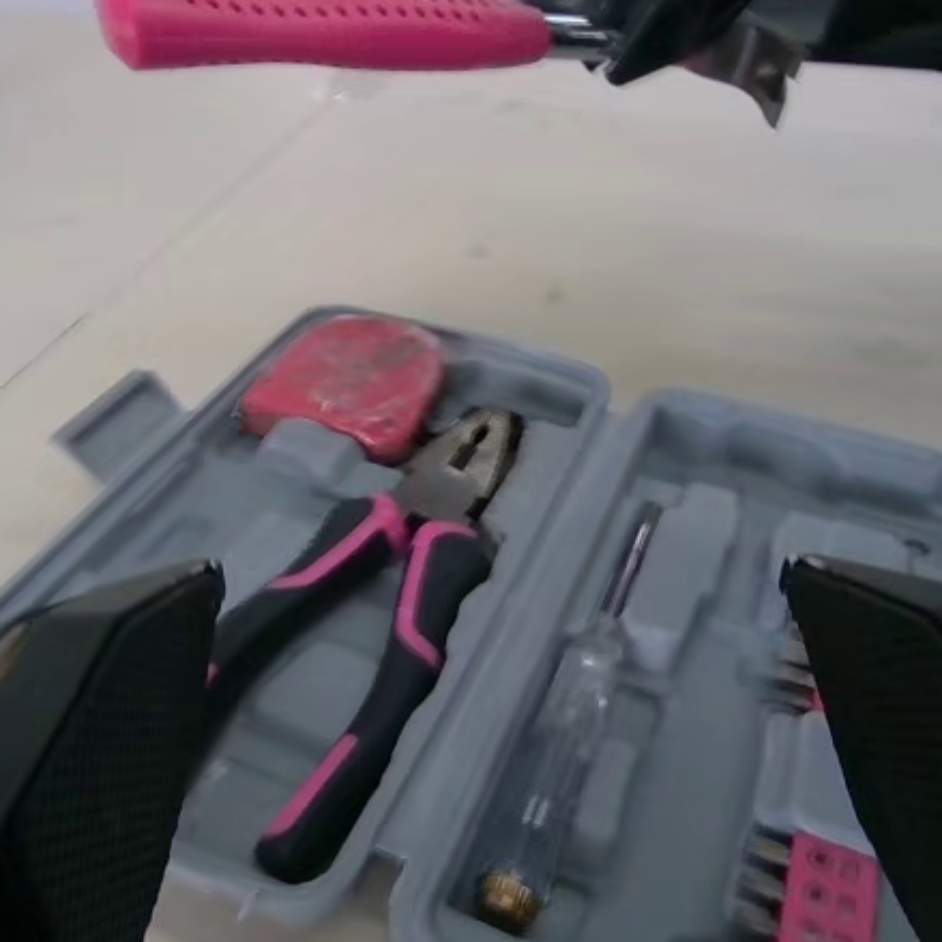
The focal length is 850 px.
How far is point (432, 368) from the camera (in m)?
0.278
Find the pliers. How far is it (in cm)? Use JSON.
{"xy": [423, 520], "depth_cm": 23.7}
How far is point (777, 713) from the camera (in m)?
0.192
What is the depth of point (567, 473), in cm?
24.3
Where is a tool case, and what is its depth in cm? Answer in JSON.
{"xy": [713, 777], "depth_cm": 18.7}
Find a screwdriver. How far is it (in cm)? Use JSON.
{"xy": [565, 734], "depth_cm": 18.7}
